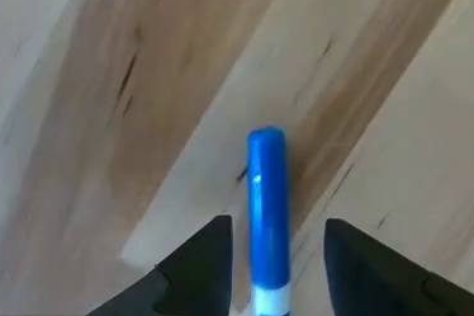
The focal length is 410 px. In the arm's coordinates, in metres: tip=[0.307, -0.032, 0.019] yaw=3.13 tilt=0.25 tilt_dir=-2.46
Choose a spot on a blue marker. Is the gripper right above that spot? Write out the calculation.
Blue marker: at (266, 138)
Where the gripper would land: (280, 232)
Error right in the picture ≈ -0.003 m
Error up in the picture ≈ 0.026 m
Picture right, in the arm's axes = (cos(yaw), sin(yaw)) = (cos(3.13), sin(3.13)) = (-1.000, 0.012)
Picture up, in the arm's axes = (-sin(yaw), cos(yaw)) = (-0.012, -1.000)
Move = error right × picture right + error up × picture up = -0.003 × (-1.000, 0.012) + 0.026 × (-0.012, -1.000) = (0.003, -0.026) m
New position = tip + move = (0.307, -0.032) + (0.003, -0.026) = (0.310, -0.058) m
Length of the move = √(0.003² + (-0.026)²) = 0.026 m
Lined up (within 0.02 m)? 0.026 ≥ 0.02, so no
